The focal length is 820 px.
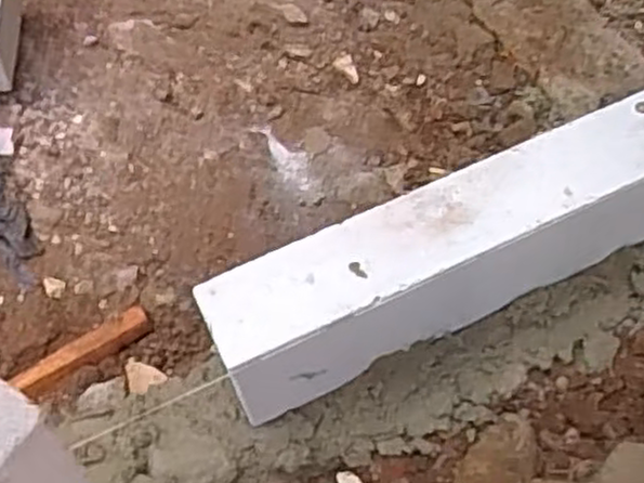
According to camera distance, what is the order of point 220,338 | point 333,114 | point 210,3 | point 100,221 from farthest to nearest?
point 210,3 → point 333,114 → point 100,221 → point 220,338

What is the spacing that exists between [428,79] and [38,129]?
1.951ft

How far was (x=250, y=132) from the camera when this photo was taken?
1.20 metres

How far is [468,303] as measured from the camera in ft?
3.03

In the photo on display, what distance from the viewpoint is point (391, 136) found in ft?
4.00

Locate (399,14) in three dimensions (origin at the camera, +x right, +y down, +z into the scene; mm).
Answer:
(133, -386, 1387)

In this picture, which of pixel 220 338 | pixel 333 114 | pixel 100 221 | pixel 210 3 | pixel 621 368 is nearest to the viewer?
pixel 220 338

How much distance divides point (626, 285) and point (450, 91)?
1.398 feet

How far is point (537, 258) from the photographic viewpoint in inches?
35.57

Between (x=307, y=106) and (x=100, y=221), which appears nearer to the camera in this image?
(x=100, y=221)

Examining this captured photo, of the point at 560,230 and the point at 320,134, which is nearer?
the point at 560,230

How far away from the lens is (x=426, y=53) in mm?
1327

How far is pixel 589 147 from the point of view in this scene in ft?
2.94

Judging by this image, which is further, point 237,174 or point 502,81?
point 502,81

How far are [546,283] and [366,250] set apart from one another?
260 millimetres

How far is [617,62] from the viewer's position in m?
1.27

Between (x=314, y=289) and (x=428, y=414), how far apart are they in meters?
0.25

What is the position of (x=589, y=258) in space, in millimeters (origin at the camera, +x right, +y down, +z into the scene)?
(323, 20, 980)

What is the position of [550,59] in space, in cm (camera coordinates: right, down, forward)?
(36.3, -29.0, 129.2)

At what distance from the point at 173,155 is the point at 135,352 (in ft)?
0.95

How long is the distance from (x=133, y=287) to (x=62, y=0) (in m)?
0.49

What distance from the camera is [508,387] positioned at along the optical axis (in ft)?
3.25

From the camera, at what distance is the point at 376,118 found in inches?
48.96
